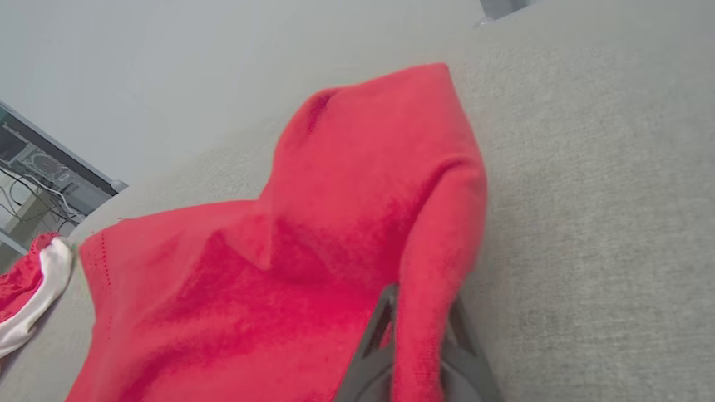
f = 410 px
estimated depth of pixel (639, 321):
9 cm
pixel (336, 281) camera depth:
12 cm
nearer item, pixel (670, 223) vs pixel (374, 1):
pixel (670, 223)
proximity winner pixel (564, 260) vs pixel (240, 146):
pixel (564, 260)
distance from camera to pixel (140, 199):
43 cm
